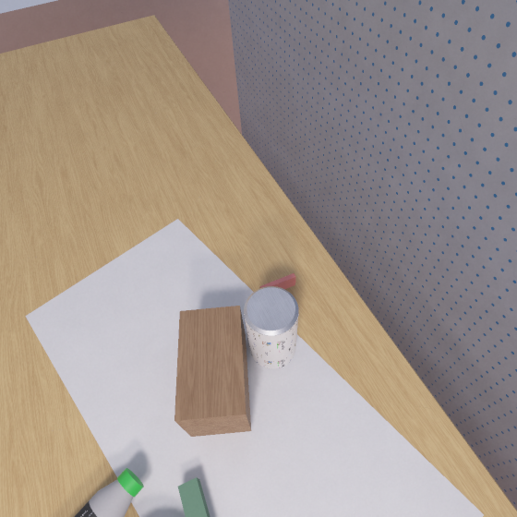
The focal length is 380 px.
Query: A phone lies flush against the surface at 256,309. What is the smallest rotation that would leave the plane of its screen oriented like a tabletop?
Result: about 0°
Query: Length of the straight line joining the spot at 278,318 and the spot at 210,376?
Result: about 10.2 centimetres
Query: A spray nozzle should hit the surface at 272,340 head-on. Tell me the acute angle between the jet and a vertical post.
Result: about 90°
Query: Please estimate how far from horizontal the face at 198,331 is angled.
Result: about 0°
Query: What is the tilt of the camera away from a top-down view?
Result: about 35°
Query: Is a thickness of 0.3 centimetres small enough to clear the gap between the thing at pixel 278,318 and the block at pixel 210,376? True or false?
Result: true
